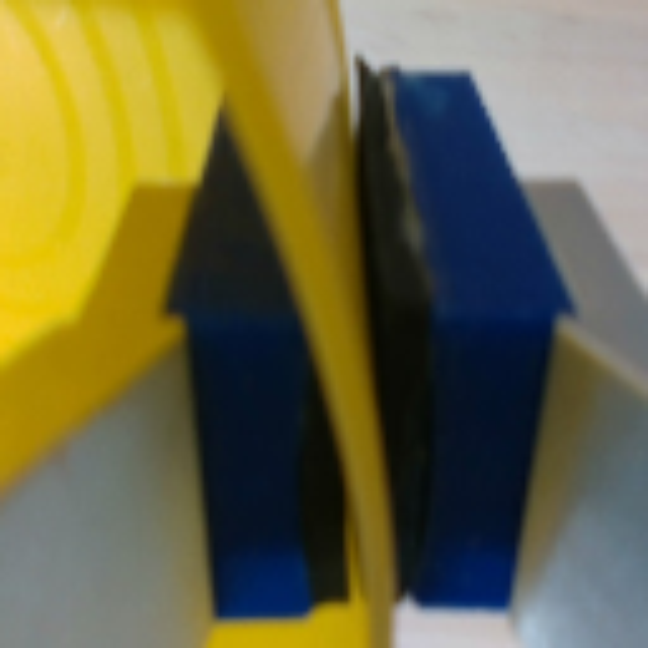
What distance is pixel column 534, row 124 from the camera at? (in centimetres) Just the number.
25.4
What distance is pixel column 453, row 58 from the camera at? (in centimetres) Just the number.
24.4
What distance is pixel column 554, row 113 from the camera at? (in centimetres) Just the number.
25.2
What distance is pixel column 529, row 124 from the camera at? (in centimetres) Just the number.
25.4
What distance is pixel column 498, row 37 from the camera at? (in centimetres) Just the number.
24.1
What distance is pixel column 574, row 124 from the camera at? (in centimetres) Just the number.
25.4
